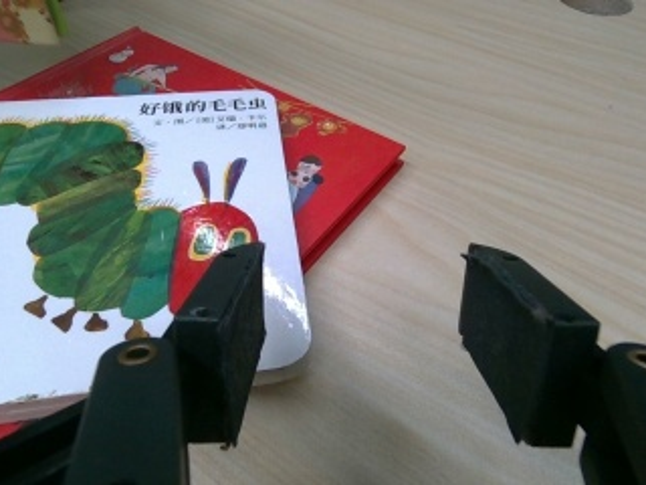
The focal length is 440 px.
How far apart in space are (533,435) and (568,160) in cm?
16.8

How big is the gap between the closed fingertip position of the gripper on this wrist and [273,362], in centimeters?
3.3

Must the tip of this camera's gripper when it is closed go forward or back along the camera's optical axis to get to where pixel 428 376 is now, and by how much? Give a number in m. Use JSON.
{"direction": "forward", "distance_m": 0.024}

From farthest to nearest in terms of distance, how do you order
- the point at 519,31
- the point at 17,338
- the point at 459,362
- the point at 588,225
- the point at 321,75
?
the point at 519,31
the point at 321,75
the point at 588,225
the point at 459,362
the point at 17,338

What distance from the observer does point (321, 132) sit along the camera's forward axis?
191mm

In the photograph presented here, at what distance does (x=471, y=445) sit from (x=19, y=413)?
11.9cm

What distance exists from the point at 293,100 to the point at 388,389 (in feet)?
0.45

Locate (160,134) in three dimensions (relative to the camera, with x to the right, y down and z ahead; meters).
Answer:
(-0.063, -0.042, 0.169)

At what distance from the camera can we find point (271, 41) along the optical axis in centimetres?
26.0

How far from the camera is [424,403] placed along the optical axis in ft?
0.43

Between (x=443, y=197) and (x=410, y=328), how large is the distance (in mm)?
64

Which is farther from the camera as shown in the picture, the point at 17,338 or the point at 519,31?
the point at 519,31

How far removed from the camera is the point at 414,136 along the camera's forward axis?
0.21 metres

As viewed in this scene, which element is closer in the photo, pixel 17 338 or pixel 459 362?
pixel 17 338

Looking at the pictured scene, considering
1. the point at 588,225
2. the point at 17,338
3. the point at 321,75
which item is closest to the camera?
the point at 17,338

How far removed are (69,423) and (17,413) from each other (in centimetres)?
6.2

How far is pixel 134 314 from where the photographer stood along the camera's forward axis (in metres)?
0.12

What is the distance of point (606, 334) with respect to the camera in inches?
5.75

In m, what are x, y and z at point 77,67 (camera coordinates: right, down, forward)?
(-0.123, -0.088, 0.219)

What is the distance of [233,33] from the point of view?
0.27m

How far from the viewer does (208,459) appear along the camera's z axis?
0.394 ft

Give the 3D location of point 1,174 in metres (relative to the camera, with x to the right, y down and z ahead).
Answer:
(-0.112, -0.024, 0.151)

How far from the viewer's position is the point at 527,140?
0.21m

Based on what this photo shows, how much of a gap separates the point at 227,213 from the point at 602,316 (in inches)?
5.22

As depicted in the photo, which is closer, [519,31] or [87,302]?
[87,302]

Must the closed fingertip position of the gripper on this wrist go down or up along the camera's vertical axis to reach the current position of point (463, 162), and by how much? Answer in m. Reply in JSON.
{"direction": "up", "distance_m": 0.042}

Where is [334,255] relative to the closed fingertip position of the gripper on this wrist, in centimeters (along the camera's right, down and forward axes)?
(-0.4, -0.2, 5.1)
